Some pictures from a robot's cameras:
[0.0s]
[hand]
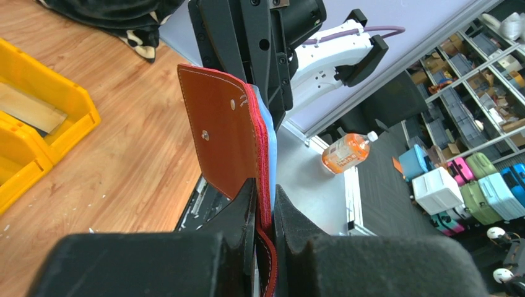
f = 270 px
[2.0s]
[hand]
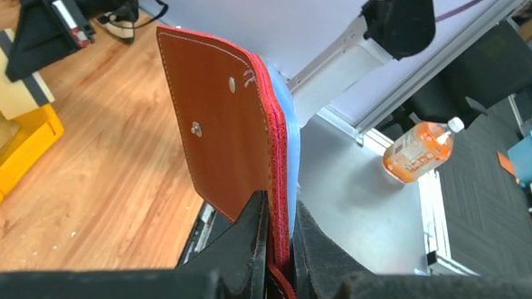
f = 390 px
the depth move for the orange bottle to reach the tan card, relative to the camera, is closer
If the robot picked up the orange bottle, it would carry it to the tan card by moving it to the left in the frame.
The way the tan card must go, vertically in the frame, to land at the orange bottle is down.
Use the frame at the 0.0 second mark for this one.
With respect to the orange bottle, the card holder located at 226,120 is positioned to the left in the frame.
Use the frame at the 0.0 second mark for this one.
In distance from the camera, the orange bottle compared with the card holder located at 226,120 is farther.
